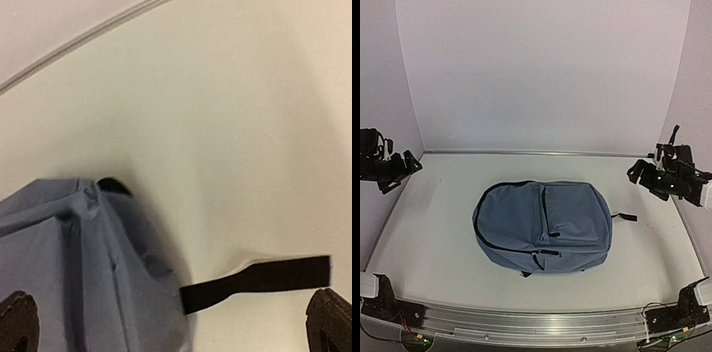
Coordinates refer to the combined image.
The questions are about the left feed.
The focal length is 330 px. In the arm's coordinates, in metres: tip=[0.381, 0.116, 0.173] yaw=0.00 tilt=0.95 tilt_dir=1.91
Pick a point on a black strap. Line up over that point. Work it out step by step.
Black strap: pixel (258, 277)
Going straight down, the gripper lands at: (269, 288)
Gap right in the picture ~ -0.009 m
Gap up in the picture ~ 0.010 m
Picture right, in the arm's axes = (cos(yaw), sin(yaw)) = (cos(0.00), sin(0.00)) = (1.000, 0.000)
Picture up, in the arm's axes = (-sin(yaw), cos(yaw)) = (0.000, 1.000)
Move = gap right * picture right + gap up * picture up = -0.009 * (1.000, 0.000) + 0.010 * (0.000, 1.000) = (-0.009, 0.010) m
New position = tip + move = (0.381, 0.116) + (-0.009, 0.010) = (0.372, 0.126) m
Distance to move = sqrt((-0.009)**2 + 0.010**2) = 0.013 m
Lined up to begin with (within 0.02 m)? 0.013 < 0.02, so yes
